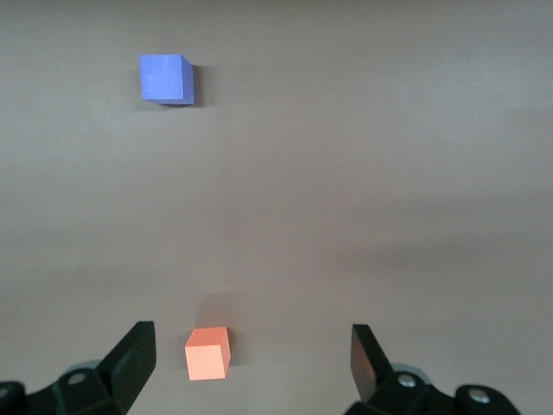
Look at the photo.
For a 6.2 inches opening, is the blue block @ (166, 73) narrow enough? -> yep
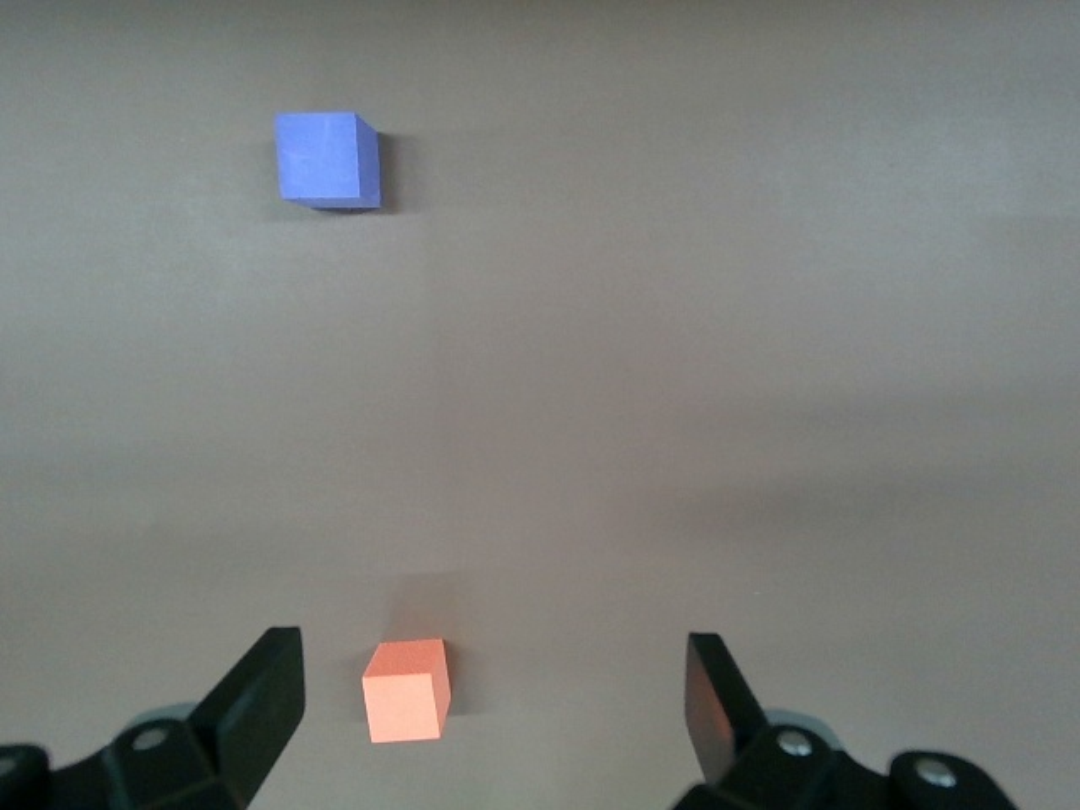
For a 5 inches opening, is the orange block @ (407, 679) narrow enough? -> yep
